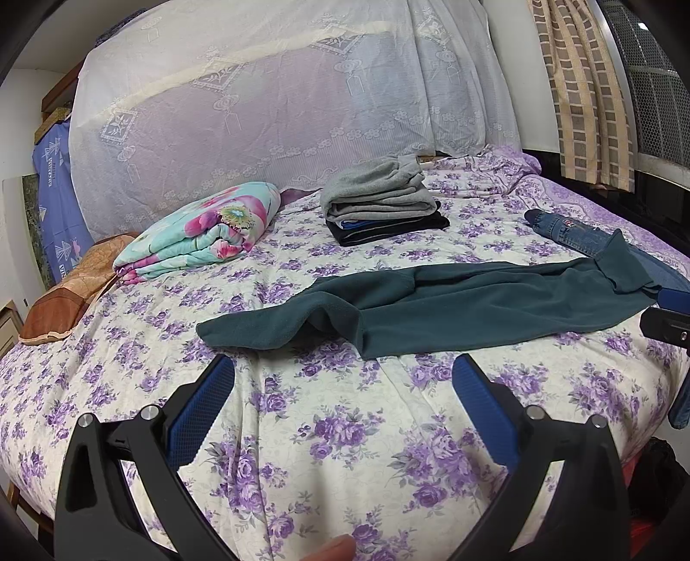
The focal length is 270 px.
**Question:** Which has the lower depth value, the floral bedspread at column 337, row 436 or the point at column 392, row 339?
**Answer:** The floral bedspread at column 337, row 436 is nearer the lens.

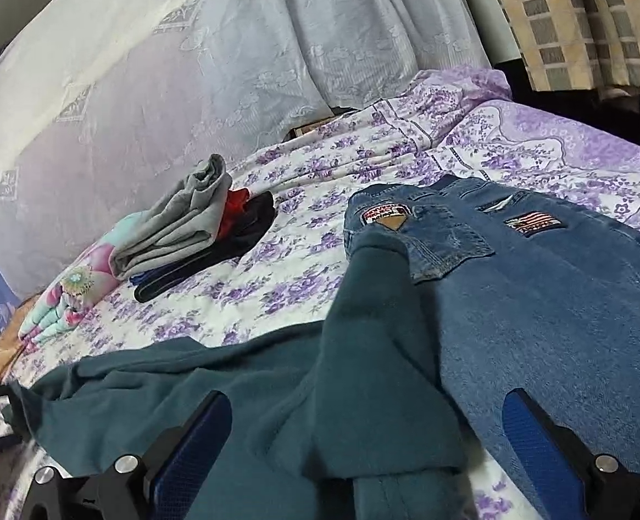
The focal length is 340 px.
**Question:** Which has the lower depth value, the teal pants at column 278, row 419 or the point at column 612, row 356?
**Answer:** The point at column 612, row 356 is nearer the lens.

